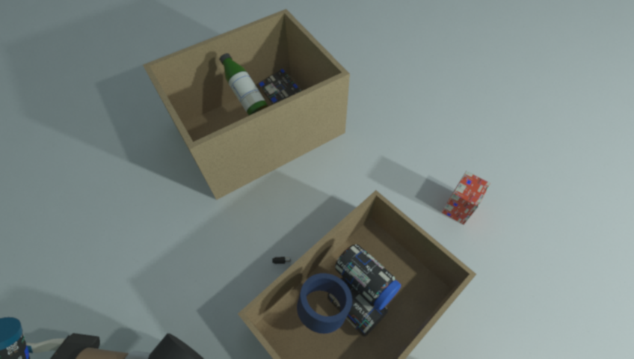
Prompt: Okay, the jar at column 367, row 276 versus the bottle at column 242, row 85: which one's closer to the camera?
Response: jar

Prompt: How far is the box at column 466, row 197 away from the jar at column 367, row 276? (in cm)
Response: 30.4

Prompt: Quick one: the box at column 466, row 197 nearer the lens than the spot at pixel column 58, row 155?
Response: yep

Prompt: Tell me how far into the scene the spot at pixel column 214, row 287 sits, measured from the camera. (in cm)
Response: 81.5

Prompt: Tell me how far into the scene the spot at pixel column 60, row 72 sits, measured from the camera. (in cm)
Response: 118.5

